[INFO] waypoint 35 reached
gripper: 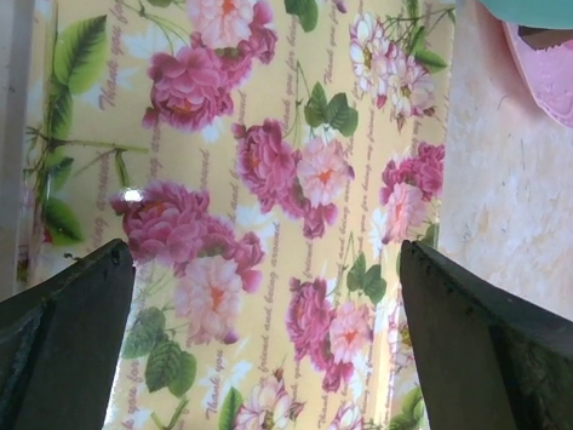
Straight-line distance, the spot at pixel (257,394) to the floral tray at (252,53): 135mm.
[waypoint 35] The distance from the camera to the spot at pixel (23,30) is 140mm.
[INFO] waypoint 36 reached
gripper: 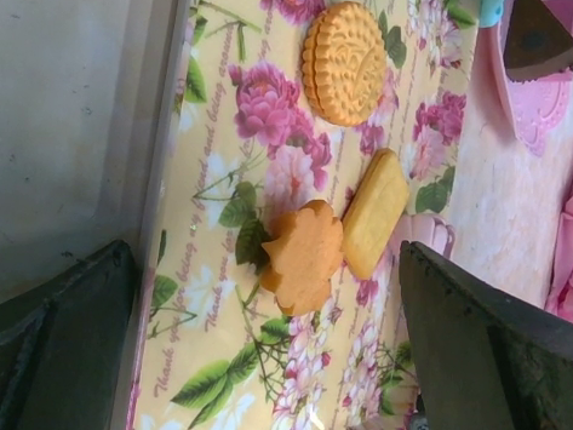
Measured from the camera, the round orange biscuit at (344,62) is 199mm away.
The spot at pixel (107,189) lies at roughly 143mm from the camera.
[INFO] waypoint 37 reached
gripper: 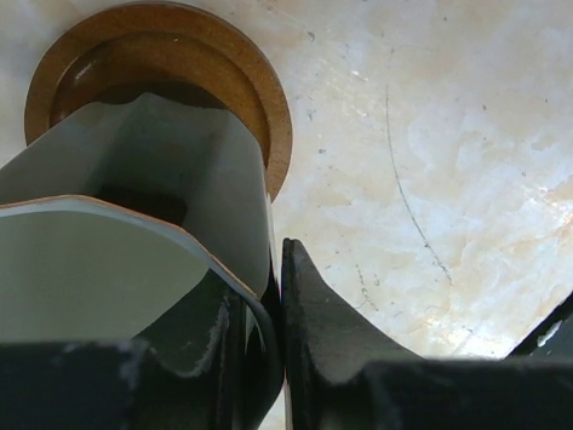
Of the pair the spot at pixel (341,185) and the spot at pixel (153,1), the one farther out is the spot at pixel (341,185).
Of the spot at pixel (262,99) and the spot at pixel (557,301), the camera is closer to the spot at pixel (262,99).
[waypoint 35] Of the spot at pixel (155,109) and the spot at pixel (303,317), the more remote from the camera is the spot at pixel (303,317).
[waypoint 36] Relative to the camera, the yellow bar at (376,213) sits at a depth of 243mm.
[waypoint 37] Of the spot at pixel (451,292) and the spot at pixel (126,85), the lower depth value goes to the spot at pixel (126,85).
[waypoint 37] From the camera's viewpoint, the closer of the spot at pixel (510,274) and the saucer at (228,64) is the saucer at (228,64).
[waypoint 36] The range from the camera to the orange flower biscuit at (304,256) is 193mm.
